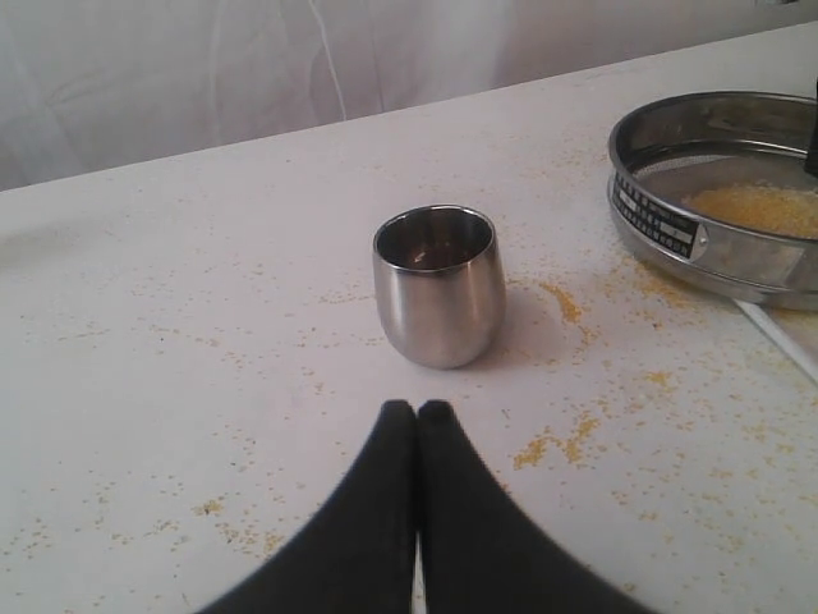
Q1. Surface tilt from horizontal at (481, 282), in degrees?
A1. approximately 86°

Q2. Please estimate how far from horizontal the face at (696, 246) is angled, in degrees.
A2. approximately 87°

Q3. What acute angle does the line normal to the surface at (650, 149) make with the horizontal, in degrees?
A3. approximately 4°

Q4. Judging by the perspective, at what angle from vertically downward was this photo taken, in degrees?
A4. approximately 53°

